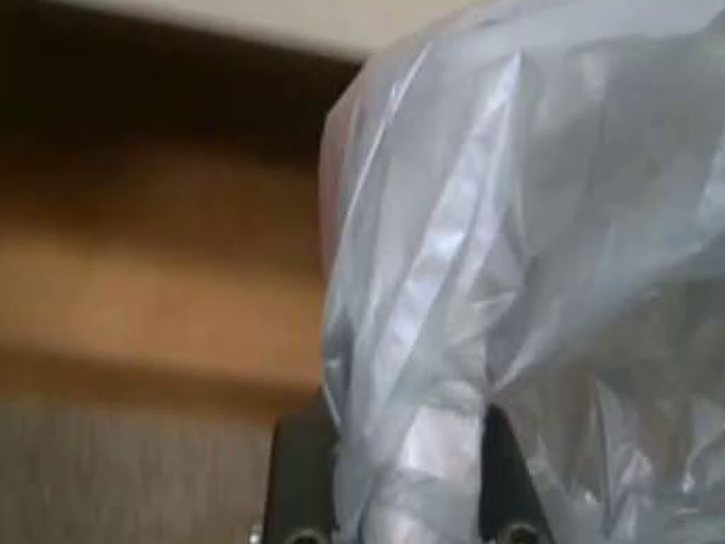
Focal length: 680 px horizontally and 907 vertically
The point at (116, 202) and the point at (226, 221): distance in mm?
Answer:
91
The point at (185, 214) and the point at (428, 140): distance in mm?
Answer:
472
The point at (352, 46) and the point at (196, 105): distance in mm?
Answer:
324
i need the depth for the point at (199, 318)
In mm, please.
Answer:
519
Find the depth of the point at (196, 105). In mm, please.
Answer:
647
